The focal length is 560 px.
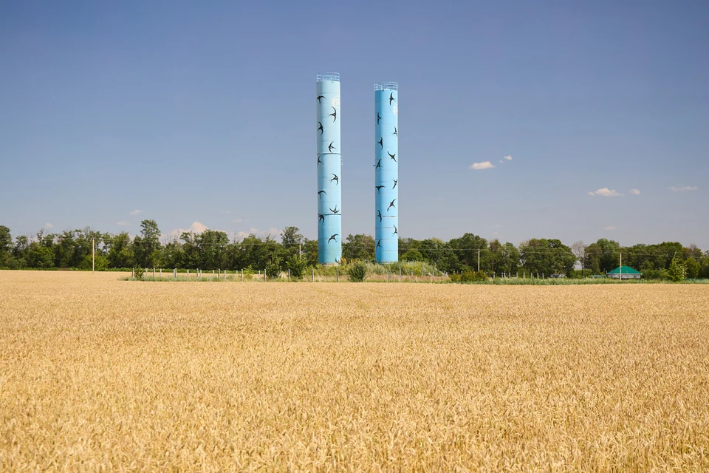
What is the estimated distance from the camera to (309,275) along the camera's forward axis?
63.2m

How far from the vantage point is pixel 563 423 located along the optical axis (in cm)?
569

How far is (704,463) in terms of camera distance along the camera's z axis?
476cm

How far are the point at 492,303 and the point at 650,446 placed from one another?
1904cm

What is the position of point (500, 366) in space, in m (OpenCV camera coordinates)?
(2.28, 2.03, 8.73)

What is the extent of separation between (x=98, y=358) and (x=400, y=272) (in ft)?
179

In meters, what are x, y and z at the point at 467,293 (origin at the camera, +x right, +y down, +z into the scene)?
(6.74, 3.38, 33.50)

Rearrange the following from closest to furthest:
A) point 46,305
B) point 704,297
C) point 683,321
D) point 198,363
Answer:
point 198,363 → point 683,321 → point 46,305 → point 704,297

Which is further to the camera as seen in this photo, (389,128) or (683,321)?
(389,128)

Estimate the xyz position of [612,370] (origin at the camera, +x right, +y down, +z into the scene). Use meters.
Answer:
(3.90, 2.03, 8.47)

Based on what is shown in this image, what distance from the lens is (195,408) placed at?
240 inches

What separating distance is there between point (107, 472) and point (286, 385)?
314 cm

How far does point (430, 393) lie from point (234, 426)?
2.61 m

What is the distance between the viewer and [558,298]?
28.7 metres

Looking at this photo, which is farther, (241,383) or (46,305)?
(46,305)

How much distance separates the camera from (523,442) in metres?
5.11

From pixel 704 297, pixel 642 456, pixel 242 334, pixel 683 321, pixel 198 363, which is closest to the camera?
pixel 642 456

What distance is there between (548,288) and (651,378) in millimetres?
36807

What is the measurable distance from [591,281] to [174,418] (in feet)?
200

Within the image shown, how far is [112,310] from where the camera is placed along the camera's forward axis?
1955 centimetres

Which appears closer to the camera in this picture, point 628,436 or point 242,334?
point 628,436

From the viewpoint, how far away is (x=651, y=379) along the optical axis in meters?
7.82

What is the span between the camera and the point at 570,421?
19.0 ft
